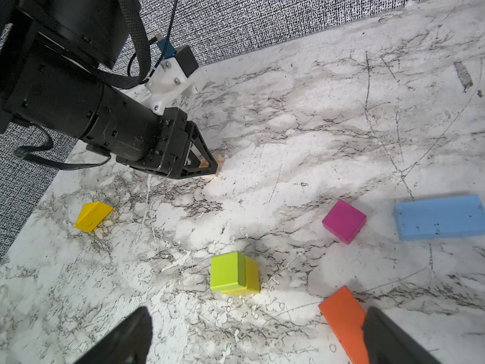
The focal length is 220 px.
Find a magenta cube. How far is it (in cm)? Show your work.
Pixel: (344, 220)
Edge pixels: (334, 234), (354, 207)
Size in the image = √((354 − 334)² + (234 − 207)²) = 34 px
Real size ≈ 3.1 cm
Depth = focal length × real size / size in the image = 220 × 3.1 / 34 = 20.1 cm
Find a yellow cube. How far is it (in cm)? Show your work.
Pixel: (94, 211)
Edge pixels: (87, 231), (100, 201)
Size in the image = √((100 − 87)² + (231 − 201)²) = 33 px
Real size ≈ 5.9 cm
Depth = focal length × real size / size in the image = 220 × 5.9 / 33 = 39.3 cm
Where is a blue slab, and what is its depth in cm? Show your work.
Pixel: (444, 218)
Edge pixels: (440, 198), (444, 237)
Size in the image = √((444 − 440)² + (237 − 198)²) = 39 px
Real size ≈ 3.1 cm
Depth = focal length × real size / size in the image = 220 × 3.1 / 39 = 17.5 cm
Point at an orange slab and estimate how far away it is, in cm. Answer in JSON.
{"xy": [342, 310], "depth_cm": 18.5}
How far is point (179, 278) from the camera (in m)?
0.283
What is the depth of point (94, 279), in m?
0.344
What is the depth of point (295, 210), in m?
0.259
